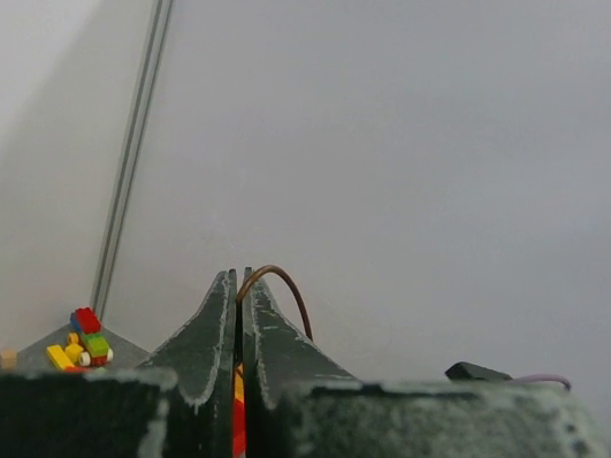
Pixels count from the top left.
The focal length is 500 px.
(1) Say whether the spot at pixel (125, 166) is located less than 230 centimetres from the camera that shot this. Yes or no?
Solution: Yes
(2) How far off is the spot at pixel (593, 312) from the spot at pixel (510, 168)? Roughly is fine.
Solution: 27 centimetres
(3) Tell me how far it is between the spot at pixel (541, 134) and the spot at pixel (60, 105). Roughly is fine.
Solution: 77 centimetres
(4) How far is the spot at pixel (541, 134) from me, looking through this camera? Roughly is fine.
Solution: 81 centimetres
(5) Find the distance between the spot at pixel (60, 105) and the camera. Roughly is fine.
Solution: 77 centimetres
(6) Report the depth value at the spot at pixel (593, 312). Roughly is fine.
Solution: 85 centimetres
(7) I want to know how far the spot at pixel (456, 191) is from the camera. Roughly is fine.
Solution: 86 centimetres
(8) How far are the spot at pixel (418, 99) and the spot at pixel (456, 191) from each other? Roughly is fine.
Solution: 17 centimetres
